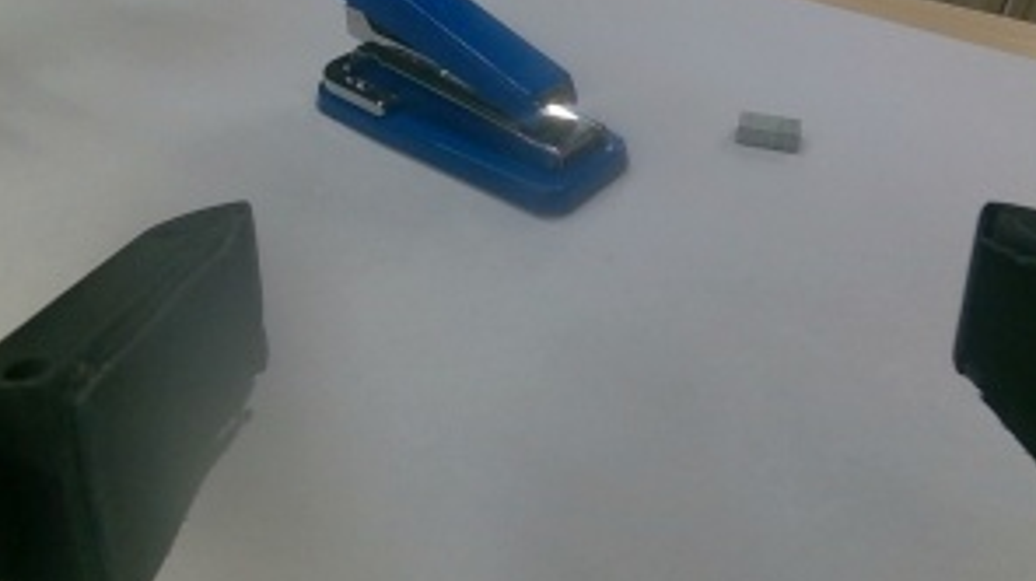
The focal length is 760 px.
Q: Does the stapler seen at (x=442, y=85) measure less than 8.3 centimeters from side to side? (Y/N)
A: Y
Q: So how far away from us is the stapler seen at (x=442, y=85) in this picture?
A: 29.1 centimeters
